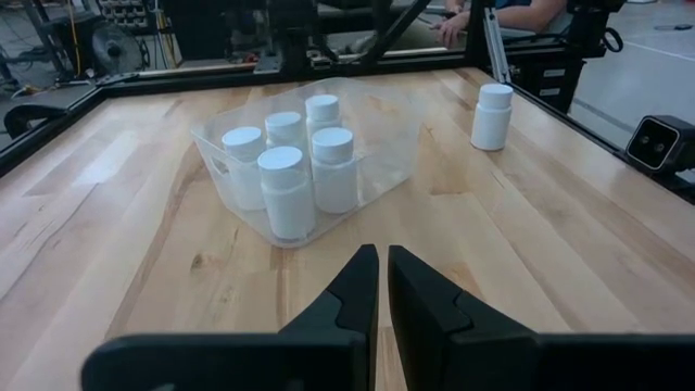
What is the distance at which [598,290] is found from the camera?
252mm

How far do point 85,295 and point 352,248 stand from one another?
0.705ft

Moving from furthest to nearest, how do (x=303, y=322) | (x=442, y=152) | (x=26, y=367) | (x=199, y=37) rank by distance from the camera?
1. (x=199, y=37)
2. (x=442, y=152)
3. (x=26, y=367)
4. (x=303, y=322)

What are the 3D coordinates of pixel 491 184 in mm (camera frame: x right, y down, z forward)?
(148, -16, 368)

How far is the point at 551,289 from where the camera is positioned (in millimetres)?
255

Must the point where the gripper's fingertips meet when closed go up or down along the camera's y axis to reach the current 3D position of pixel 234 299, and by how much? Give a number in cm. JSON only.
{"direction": "down", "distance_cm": 5.6}

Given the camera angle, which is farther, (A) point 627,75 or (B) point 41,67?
(B) point 41,67

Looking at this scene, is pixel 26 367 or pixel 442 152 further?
pixel 442 152

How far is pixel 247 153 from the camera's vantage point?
0.302m

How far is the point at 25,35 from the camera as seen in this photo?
3.377 meters

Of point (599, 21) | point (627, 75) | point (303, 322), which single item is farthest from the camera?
point (627, 75)

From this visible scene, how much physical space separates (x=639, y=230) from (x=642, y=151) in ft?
0.385

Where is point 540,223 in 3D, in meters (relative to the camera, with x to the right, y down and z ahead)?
(0.171, 0.022, 0.314)

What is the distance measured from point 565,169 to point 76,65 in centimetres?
433.3

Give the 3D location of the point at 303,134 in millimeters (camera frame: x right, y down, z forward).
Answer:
(-43, -60, 325)

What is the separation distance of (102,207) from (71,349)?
0.581ft

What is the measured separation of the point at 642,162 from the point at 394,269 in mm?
408

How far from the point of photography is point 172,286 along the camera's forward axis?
0.277 meters

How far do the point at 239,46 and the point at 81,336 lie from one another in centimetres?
356.8

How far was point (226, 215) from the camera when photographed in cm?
34.9

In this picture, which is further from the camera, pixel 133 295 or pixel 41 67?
pixel 41 67

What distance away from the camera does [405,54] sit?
2.449 ft

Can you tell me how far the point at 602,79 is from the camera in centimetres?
225.0

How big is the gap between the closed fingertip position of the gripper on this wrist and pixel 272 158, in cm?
18.6

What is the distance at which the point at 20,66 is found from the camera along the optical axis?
3.455m

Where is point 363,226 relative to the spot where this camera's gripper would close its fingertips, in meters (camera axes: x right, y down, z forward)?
(0.002, 0.006, 0.215)

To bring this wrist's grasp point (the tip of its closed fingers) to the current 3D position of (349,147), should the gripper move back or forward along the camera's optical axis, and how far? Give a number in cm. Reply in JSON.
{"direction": "forward", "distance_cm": 18.4}
